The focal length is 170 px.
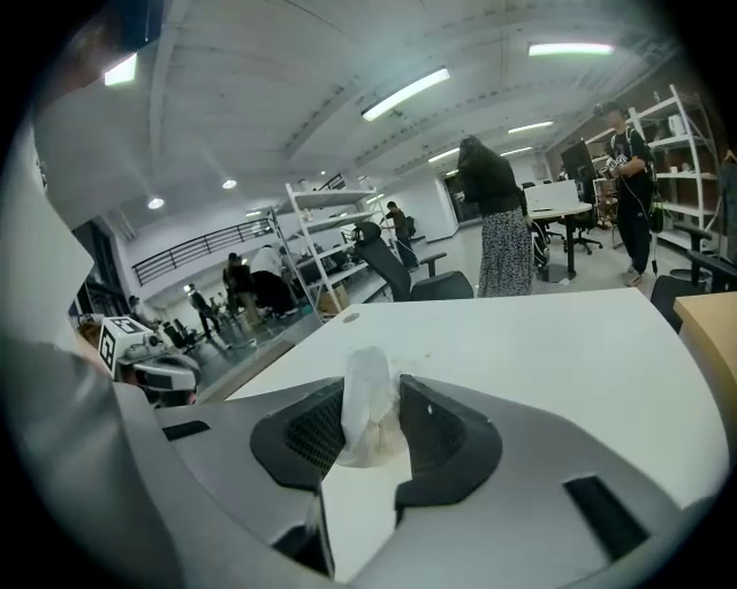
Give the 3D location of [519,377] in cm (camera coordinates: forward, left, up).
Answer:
(16.5, -17.4, -10.4)

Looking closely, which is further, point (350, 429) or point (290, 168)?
point (290, 168)

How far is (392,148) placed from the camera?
3097 millimetres

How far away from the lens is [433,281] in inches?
38.54

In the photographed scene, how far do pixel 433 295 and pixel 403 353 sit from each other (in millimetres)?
843

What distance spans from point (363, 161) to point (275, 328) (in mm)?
3986

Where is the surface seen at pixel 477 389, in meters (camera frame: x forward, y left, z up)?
(0.181, -0.123, -0.119)

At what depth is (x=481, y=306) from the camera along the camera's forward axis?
13.04 inches

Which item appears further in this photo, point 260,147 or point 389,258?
point 260,147

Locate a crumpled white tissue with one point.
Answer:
(370, 406)

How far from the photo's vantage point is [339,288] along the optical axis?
90.28 inches

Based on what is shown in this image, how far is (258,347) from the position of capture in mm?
1931

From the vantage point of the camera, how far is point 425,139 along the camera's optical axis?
3354mm

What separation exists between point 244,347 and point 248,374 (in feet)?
2.325

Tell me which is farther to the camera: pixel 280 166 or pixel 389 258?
pixel 280 166

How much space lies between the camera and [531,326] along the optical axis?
224 millimetres

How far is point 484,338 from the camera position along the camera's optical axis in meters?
0.252

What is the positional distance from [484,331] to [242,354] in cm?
264.2
